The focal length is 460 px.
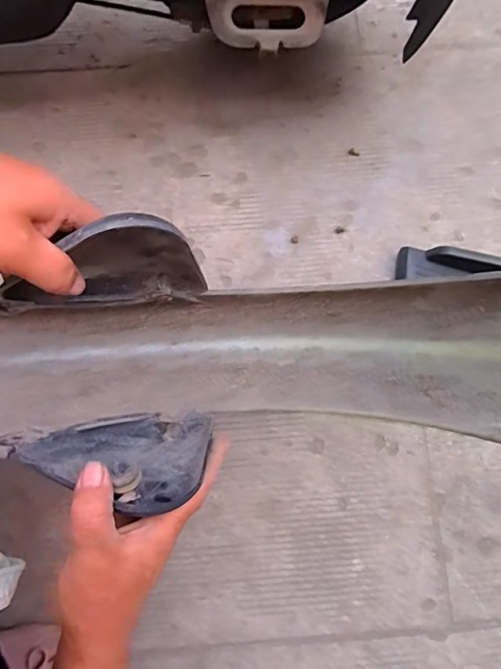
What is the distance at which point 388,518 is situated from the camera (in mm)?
551

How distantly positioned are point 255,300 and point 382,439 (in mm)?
281

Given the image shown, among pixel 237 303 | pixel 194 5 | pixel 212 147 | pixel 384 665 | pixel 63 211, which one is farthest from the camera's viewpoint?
pixel 212 147

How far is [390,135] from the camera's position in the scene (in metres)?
0.69

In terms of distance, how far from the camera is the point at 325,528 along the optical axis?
0.55m

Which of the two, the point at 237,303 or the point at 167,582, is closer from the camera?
the point at 237,303

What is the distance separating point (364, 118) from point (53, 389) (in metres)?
0.58

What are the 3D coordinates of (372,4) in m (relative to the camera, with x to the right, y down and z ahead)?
(0.184, -0.499, 0.738)

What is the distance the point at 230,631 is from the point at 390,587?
0.639 feet

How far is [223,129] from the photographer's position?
682 millimetres

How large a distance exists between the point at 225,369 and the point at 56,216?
21.4 centimetres

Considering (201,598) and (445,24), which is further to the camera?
(445,24)

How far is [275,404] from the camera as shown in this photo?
39.4 cm

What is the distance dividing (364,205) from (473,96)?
248mm

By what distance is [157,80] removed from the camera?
695 mm

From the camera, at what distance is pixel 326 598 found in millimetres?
529

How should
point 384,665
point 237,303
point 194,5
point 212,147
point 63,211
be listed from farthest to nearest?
1. point 212,147
2. point 194,5
3. point 384,665
4. point 237,303
5. point 63,211

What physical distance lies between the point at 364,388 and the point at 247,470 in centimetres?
23.3

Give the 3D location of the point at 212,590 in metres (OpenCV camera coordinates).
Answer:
(-0.045, 0.304, 0.524)

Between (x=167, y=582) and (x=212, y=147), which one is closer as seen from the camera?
(x=167, y=582)

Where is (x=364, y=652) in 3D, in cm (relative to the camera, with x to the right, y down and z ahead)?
(13.0, 36.8, 51.5)

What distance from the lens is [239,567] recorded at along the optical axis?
21.01 inches

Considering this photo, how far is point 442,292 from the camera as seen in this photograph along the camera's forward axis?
1.116 feet
